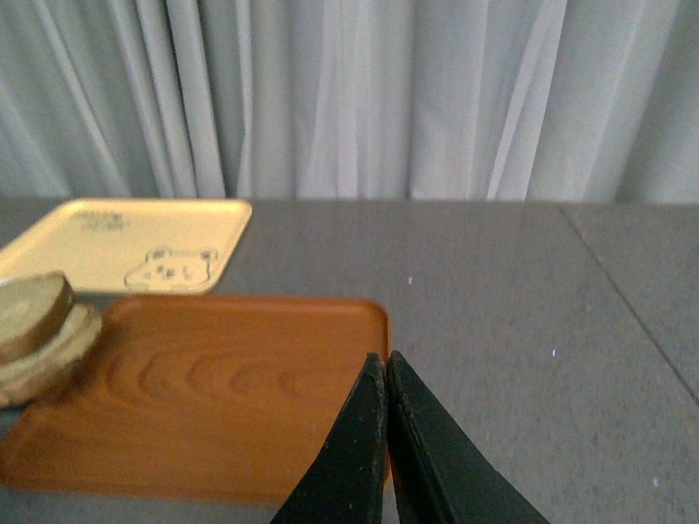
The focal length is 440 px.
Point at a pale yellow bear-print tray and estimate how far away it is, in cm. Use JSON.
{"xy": [117, 246], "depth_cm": 60.3}
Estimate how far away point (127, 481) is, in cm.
32.4
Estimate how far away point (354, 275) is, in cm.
54.0
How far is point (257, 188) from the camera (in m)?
0.721
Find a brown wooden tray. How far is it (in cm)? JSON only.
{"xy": [202, 397], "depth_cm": 38.6}
